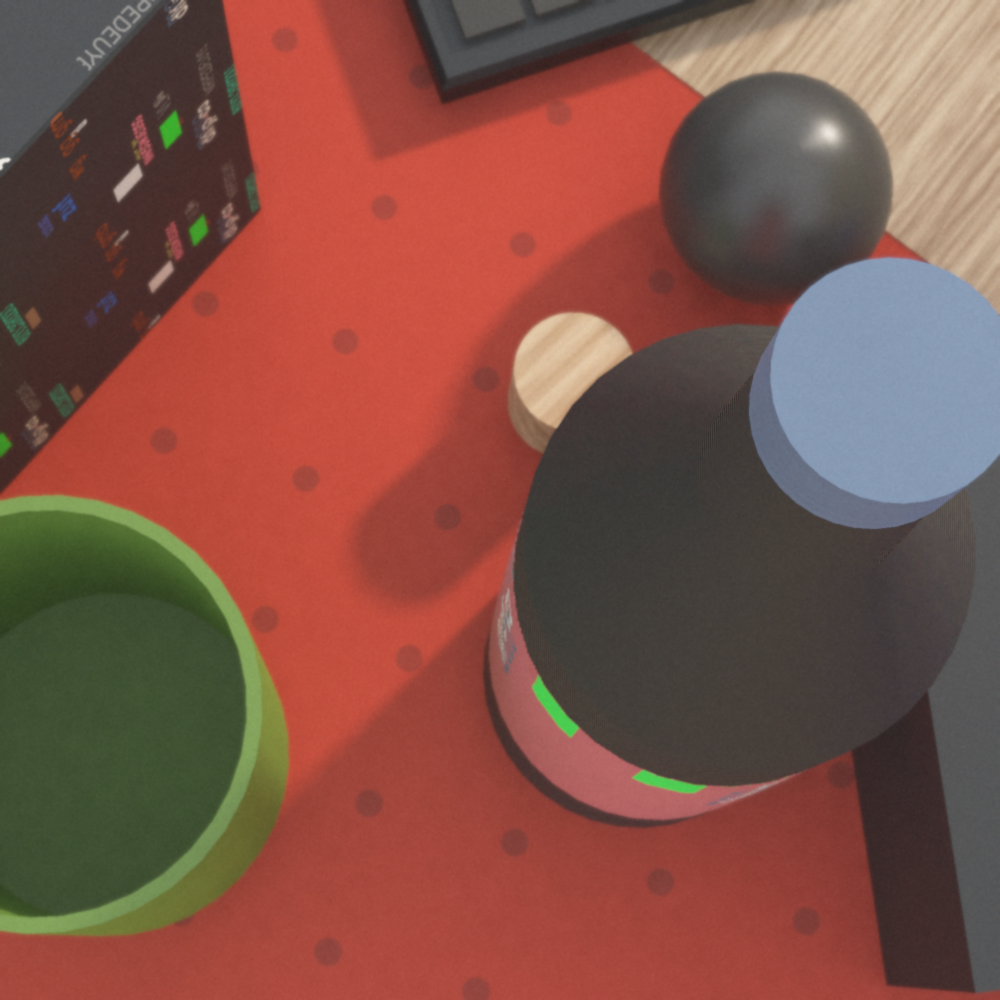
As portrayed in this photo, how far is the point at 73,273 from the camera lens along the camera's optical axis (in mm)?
498

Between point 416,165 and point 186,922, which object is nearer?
point 186,922

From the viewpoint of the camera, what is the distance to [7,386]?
515 millimetres

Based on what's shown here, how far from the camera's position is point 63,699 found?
0.559m

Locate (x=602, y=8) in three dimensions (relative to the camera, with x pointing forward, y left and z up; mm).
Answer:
(587, -26, 124)

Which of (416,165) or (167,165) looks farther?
(416,165)

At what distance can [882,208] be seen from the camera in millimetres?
551

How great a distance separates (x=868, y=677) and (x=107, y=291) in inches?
9.18

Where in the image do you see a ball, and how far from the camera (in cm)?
(775,186), 53.7 cm

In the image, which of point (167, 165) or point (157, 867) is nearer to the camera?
point (167, 165)

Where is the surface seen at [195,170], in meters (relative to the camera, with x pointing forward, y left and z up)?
(0.519, 0.068, 0.074)

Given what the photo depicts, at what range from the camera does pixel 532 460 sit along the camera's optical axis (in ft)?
1.899

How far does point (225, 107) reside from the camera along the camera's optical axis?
0.505 metres

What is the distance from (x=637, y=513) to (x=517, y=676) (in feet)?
0.357

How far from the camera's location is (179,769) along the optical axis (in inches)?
21.92

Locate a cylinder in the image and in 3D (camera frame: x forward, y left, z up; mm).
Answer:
(559, 371), at (552, -14, 31)

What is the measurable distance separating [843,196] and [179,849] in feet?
0.722

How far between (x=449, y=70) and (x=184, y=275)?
3.32 inches

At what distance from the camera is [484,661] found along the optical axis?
0.563 m
